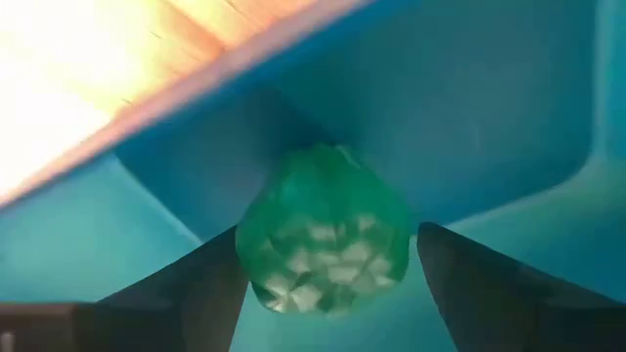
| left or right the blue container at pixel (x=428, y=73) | Right. |
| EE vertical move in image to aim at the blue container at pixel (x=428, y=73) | Up. |
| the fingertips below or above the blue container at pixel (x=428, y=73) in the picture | Below. |
